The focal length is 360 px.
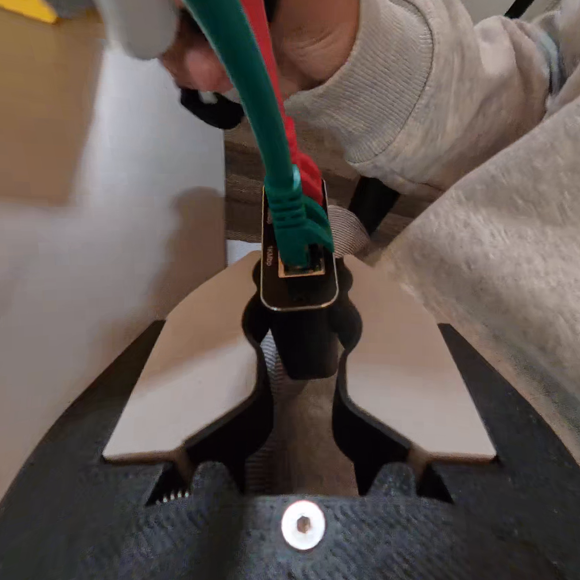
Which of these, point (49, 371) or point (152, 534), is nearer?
point (152, 534)

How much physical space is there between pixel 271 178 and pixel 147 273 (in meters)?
0.110

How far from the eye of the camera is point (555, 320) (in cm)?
13.7

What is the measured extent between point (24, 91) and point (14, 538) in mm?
220

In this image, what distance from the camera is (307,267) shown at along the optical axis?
0.102 m

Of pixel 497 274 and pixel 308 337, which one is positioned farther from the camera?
pixel 497 274

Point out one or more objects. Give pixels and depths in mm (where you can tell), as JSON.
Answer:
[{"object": "small black switch", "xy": [301, 336], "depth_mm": 104}, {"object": "green plug", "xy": [294, 226], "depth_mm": 93}, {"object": "red plug", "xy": [305, 168]}]

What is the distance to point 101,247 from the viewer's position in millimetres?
170

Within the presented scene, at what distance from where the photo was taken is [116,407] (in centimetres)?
7.4

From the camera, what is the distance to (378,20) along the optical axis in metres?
0.188

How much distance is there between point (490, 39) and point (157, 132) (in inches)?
8.68

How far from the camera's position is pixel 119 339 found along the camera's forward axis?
6.06 inches

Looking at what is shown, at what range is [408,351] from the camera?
0.271 feet

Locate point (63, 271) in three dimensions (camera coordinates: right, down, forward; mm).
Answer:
(-96, -8, 158)

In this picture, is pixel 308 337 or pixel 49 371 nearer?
pixel 308 337

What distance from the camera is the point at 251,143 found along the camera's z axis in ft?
3.082

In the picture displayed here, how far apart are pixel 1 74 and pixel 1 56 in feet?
0.047

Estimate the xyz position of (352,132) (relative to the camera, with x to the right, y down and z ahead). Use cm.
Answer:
(4.2, -10.5, 23.3)
